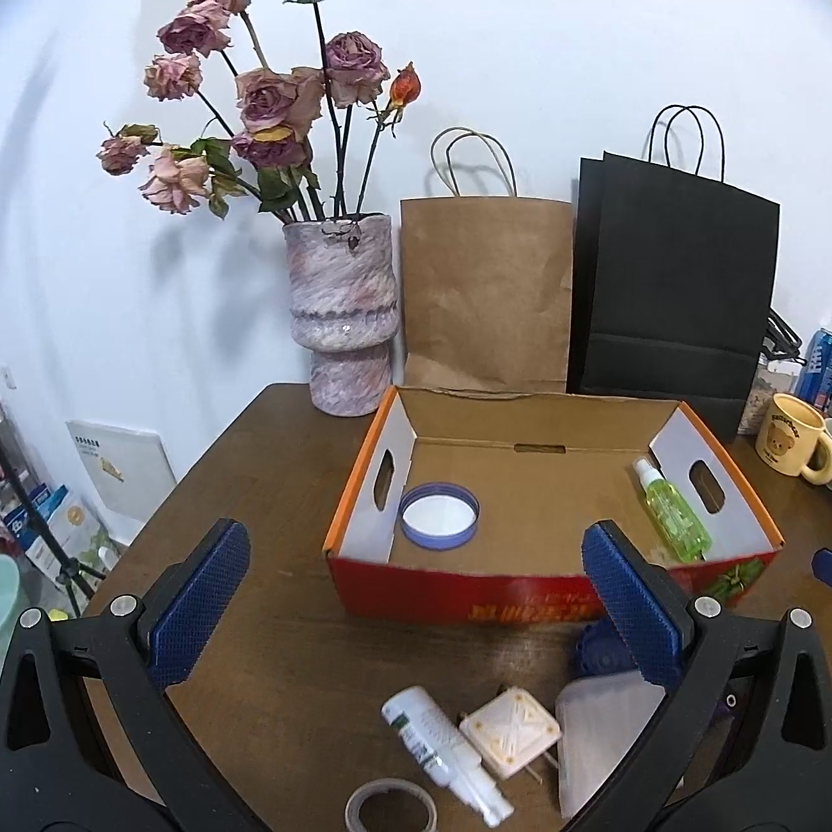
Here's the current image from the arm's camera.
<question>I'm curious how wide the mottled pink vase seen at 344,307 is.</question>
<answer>around 12.2 cm</answer>
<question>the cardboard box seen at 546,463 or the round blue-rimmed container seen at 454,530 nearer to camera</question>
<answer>the round blue-rimmed container</answer>
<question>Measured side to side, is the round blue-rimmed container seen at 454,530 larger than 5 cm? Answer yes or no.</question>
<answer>yes</answer>
